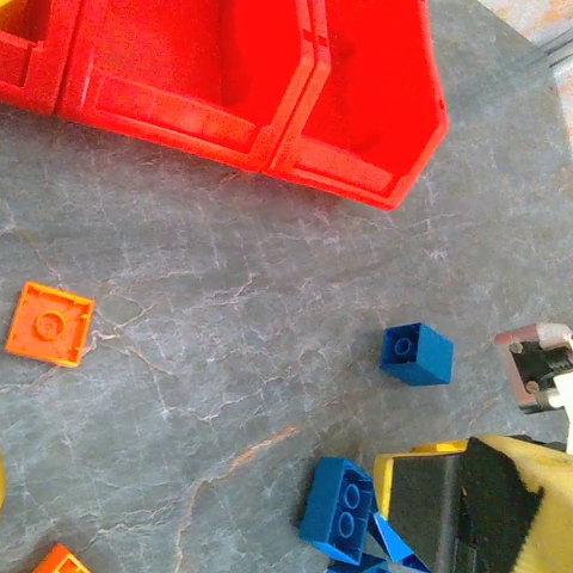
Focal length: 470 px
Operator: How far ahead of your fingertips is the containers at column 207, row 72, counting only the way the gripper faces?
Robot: 0.272 metres from the fingertips.
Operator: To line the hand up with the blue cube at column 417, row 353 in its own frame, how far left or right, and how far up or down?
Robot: Aligning the claw with the blue cube at column 417, row 353 in gripper coordinates takes 0.127 metres to the right and 0.106 metres down.
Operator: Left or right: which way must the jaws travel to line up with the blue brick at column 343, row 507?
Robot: I'm going with right.
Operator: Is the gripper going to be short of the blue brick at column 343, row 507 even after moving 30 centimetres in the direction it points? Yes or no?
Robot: No
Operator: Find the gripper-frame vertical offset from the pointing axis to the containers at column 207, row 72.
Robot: For the arm to point straight at the containers at column 207, row 72, its up/down shift in the gripper frame is 0.066 metres up.
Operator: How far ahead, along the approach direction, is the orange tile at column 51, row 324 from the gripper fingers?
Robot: Approx. 0.118 metres.
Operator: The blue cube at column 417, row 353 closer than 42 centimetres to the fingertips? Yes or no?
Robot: Yes
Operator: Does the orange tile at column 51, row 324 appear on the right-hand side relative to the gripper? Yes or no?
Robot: No
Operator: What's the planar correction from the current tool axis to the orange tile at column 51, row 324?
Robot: Shift 0.082 metres to the left and 0.038 metres down.
